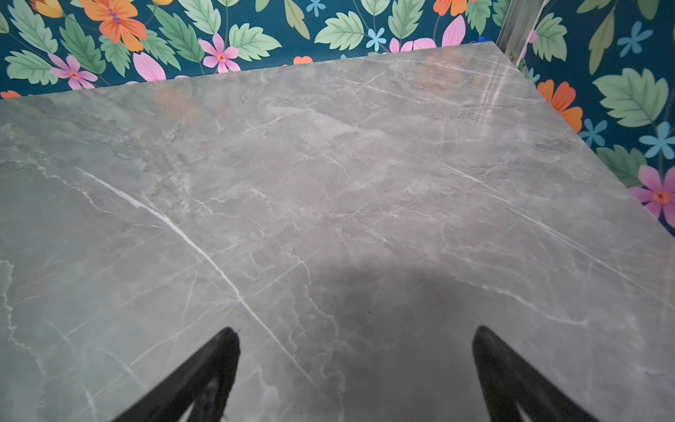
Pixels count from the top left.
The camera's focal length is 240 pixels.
Guess how far pixel (129, 67) is from the lens.
(1) 364 mm
(2) 173 mm
(1)
As seen in the photo, which lies farther from the camera: pixel (193, 221) or pixel (183, 163)?
(1) pixel (193, 221)
(2) pixel (183, 163)
(2)
Could you tell me how far apart pixel (183, 163) and pixel (129, 67) really are?
(1) 248 mm
(2) 368 mm
(1)
Tell me if pixel (423, 216) is beyond 300 mm from the camera.
(1) No
(2) Yes
(1)
Looking from the camera, how much further away is pixel (617, 180) than pixel (632, 293)?
(1) 15 mm
(2) 23 mm
(3) 34 mm
(4) 50 mm
(4)
From this vantage point, how far off is pixel (344, 382)?
(1) 69 mm
(2) 139 mm
(2)
